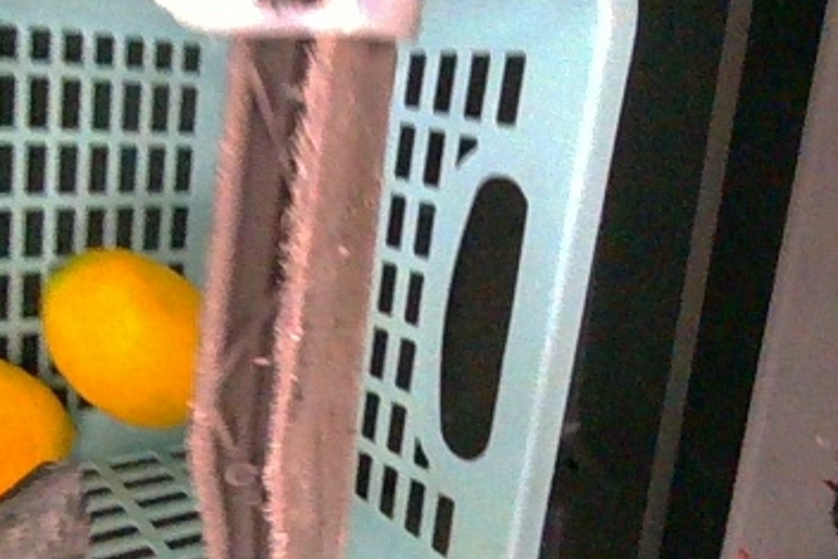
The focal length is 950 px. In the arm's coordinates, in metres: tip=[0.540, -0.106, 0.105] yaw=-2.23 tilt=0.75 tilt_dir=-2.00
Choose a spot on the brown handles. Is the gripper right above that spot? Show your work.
Brown handles: at (301, 322)
Going straight down, the gripper lands at: (312, 382)
Error right in the image: about -0.003 m
Error up in the image: about 0.009 m
Image right, in the arm's axes = (cos(yaw), sin(yaw)) = (cos(-2.23), sin(-2.23)) = (-0.612, -0.790)
Image up, in the arm's axes = (-sin(yaw), cos(yaw)) = (0.790, -0.612)
Move = error right * image right + error up * image up = -0.003 * (-0.612, -0.790) + 0.009 * (0.790, -0.612) = (0.009, -0.003) m
New position = tip + move = (0.540, -0.106) + (0.009, -0.003) = (0.549, -0.109) m
Distance to move = sqrt(0.009^2 + (-0.003)^2) = 0.009 m
Lined up (within 0.02 m)? 0.009 < 0.02, so yes
